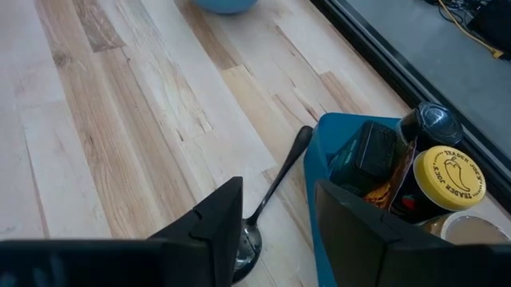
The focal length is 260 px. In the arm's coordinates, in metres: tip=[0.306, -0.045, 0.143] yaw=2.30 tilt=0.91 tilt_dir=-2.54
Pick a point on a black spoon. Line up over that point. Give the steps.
Black spoon: pixel (271, 191)
Where the gripper would land: (240, 250)
Error right in the image ≈ 0.031 m
Error up in the image ≈ 0.058 m
Image right, in the arm's axes = (cos(yaw), sin(yaw)) = (cos(2.30), sin(2.30)) = (-0.666, 0.746)
Image up, in the arm's axes = (-sin(yaw), cos(yaw)) = (-0.746, -0.666)
Move = error right · image right + error up · image up = 0.031 · (-0.666, 0.746) + 0.058 · (-0.746, -0.666) = (-0.064, -0.016) m
Goal = tip + move = (0.306, -0.045) + (-0.064, -0.016) = (0.242, -0.061) m
Length of the move = √((-0.064)² + (-0.016)²) = 0.066 m
Already lined up (within 0.02 m)? 0.066 ≥ 0.02, so no
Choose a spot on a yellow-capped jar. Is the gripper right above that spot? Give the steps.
Yellow-capped jar: pixel (451, 179)
Where the gripper would land: (240, 250)
Error right in the image ≈ 0.142 m
Error up in the image ≈ 0.036 m
Image right, in the arm's axes = (cos(yaw), sin(yaw)) = (cos(2.30), sin(2.30)) = (-0.666, 0.746)
Image up, in the arm's axes = (-sin(yaw), cos(yaw)) = (-0.746, -0.666)
Move = error right · image right + error up · image up = 0.142 · (-0.666, 0.746) + 0.036 · (-0.746, -0.666) = (-0.121, 0.082) m
Goal = tip + move = (0.306, -0.045) + (-0.121, 0.082) = (0.185, 0.037) m
Length of the move = √((-0.121)² + 0.082²) = 0.146 m
Lined up (within 0.02 m)? 0.146 ≥ 0.02, so no
